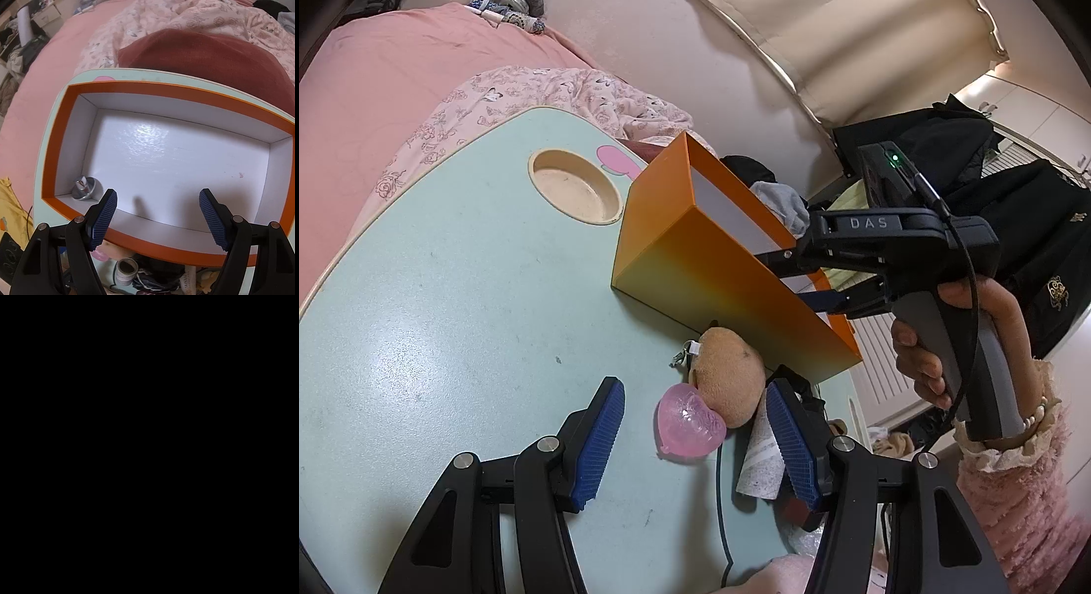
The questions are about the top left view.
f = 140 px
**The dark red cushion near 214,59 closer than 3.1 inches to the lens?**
No.

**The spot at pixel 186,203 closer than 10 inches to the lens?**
Yes.

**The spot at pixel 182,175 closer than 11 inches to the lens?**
Yes.

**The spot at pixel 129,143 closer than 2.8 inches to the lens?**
No.

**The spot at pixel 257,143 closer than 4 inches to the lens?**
No.

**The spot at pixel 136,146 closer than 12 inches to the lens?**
Yes.

